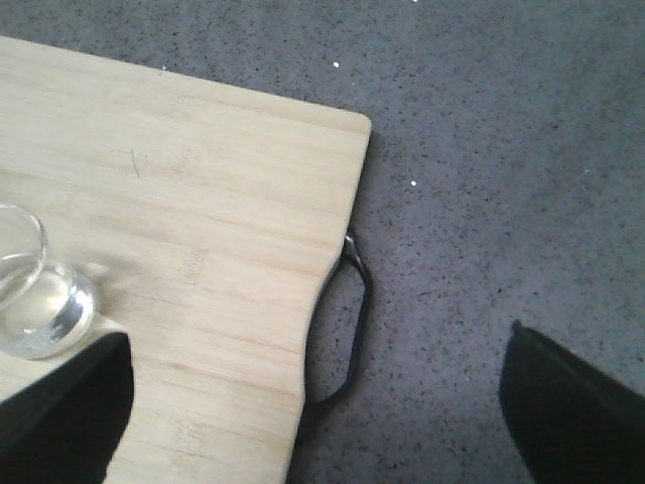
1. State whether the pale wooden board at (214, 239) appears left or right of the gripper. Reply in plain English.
For the pale wooden board at (214, 239), it's left.
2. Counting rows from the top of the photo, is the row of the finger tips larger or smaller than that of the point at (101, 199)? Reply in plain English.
The row number is larger for the finger tips.
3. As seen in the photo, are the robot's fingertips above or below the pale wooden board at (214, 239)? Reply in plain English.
In the photo, the robot's fingertips are below the pale wooden board at (214, 239).
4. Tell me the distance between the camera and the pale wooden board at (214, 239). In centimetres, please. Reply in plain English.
About 25.6 cm from the camera.
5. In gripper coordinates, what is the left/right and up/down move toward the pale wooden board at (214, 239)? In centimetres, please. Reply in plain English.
It's 5.7 cm to the left and 2.3 cm down in the gripper's frame.
